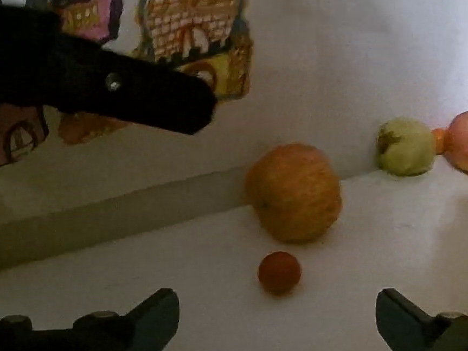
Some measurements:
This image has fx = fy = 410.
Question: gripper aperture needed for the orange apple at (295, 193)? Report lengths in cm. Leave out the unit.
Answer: 6.1

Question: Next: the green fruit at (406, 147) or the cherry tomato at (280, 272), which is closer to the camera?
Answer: cherry tomato

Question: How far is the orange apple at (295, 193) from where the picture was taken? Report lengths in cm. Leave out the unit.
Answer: 26.0

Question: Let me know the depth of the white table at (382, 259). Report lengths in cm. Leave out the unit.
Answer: 27.0

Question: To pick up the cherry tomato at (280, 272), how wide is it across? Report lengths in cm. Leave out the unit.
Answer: 2.5

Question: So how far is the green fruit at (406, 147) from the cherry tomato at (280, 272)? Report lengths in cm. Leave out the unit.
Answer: 18.2

